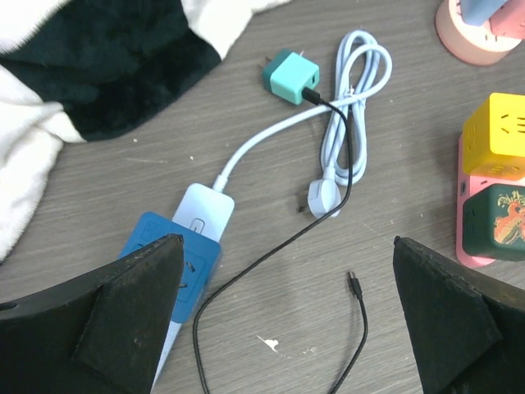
Operator: In which direction, right or left, would the yellow cube adapter travel across the frame if it were taken away from the middle?
Robot: right
Operator: Trimming a strip off just one side edge, which side, left or right, would you crop to cut out the blue plug-in socket block seen at (200, 248) but keep the green cube seen at (509, 213)?
Robot: left
Operator: Which vertical edge of the frame is not the closest one to the yellow cube adapter, left or right?
Robot: left
Operator: In a mirror-image copy of this photo, is the blue plug-in socket block seen at (200, 248) to the left or right of the green cube seen at (509, 213)?
Robot: right
Operator: Which side of the photo, bottom or top, should a crop start from so that the yellow cube adapter disappears before the blue plug-in socket block seen at (200, 248)?
Robot: top
Operator: Reading the photo row by row from the top, which of the yellow cube adapter or the green cube seen at (509, 213) would you reach first?
Robot: the yellow cube adapter
